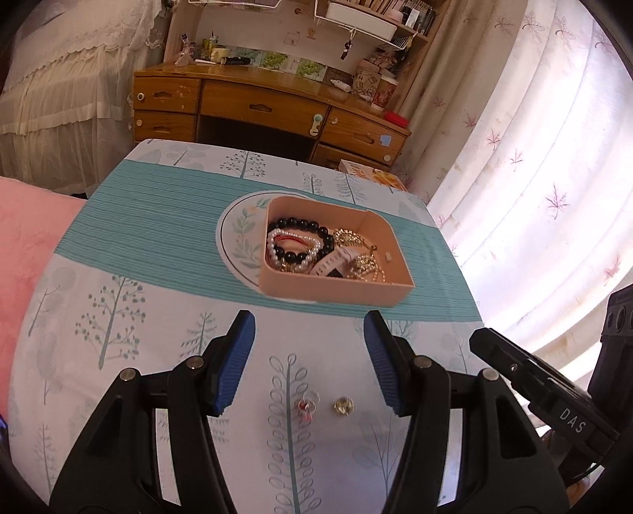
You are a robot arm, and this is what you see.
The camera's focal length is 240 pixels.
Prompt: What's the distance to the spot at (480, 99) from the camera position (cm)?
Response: 58.6

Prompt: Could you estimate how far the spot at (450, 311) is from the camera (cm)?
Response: 32.4

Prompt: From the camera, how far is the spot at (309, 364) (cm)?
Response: 21.6

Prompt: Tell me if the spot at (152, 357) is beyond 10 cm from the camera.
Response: yes

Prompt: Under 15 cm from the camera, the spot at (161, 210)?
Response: no

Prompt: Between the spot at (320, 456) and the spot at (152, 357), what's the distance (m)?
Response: 0.171

